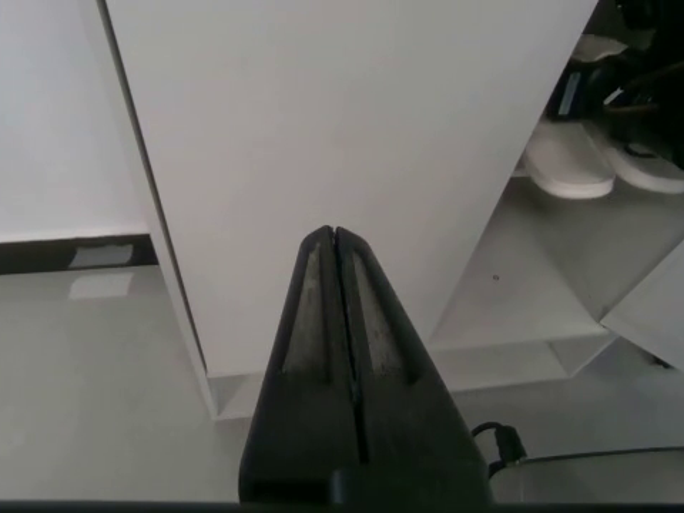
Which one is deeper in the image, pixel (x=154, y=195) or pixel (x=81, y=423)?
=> pixel (x=81, y=423)
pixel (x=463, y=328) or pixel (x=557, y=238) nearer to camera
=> pixel (x=463, y=328)
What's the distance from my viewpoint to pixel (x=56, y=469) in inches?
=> 17.6
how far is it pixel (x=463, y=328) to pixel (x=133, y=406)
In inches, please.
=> 14.7
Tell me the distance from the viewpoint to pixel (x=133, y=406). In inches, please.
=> 19.7
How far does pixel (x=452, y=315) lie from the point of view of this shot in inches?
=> 19.9
